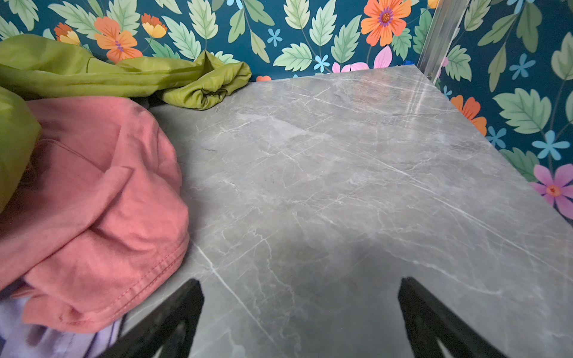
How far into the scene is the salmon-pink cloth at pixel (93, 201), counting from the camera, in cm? That's 17.0 cm.
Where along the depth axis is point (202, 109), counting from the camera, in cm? The camera is 33.1 cm from point (202, 109).
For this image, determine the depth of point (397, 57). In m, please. Maybe 0.414 m.
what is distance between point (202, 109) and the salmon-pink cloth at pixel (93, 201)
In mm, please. I'd say 203 mm.
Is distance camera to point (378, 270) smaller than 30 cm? yes
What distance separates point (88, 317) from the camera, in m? That's 0.137 m.
